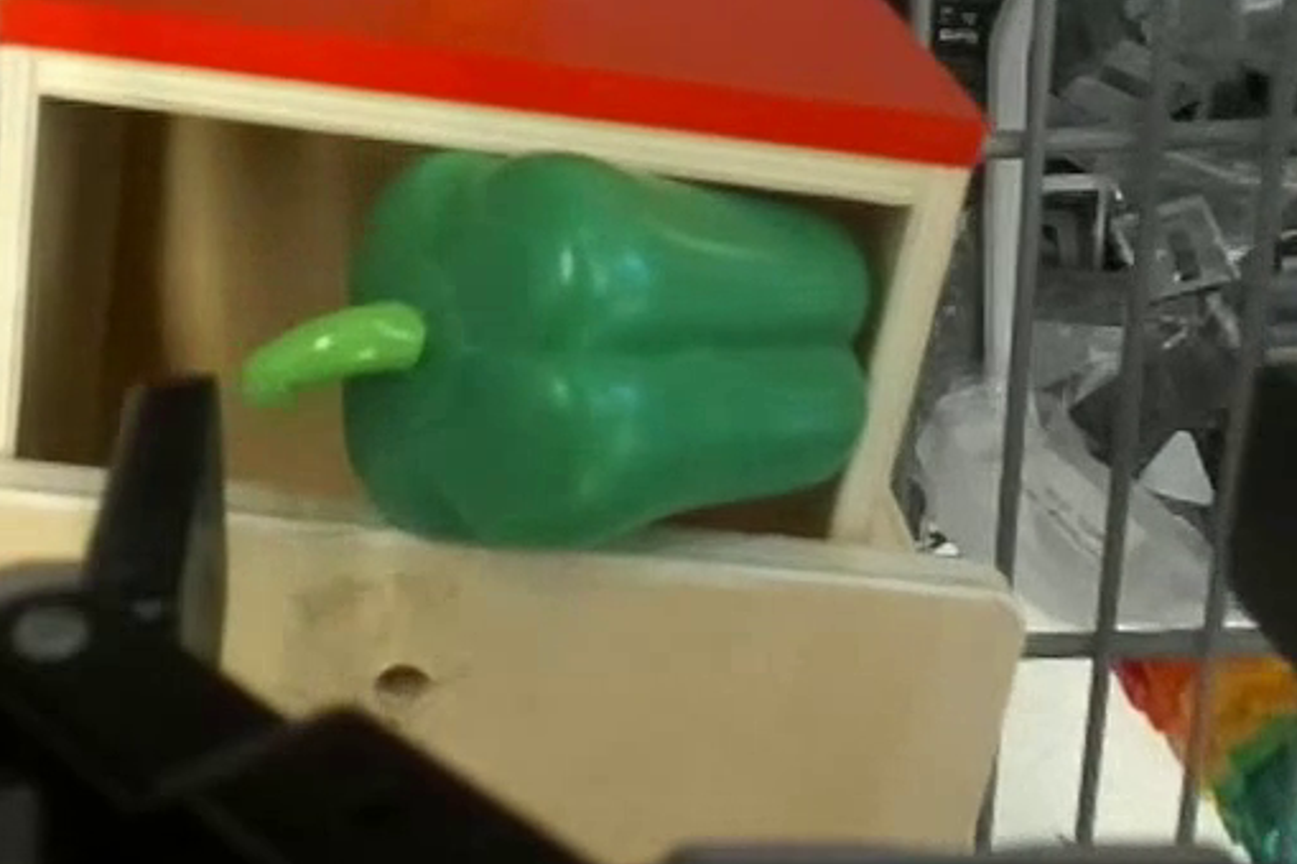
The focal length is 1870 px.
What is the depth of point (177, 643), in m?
0.115
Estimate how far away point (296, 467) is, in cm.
22.9
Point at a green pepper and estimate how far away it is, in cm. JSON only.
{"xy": [592, 337], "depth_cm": 19.3}
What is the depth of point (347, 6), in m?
0.220
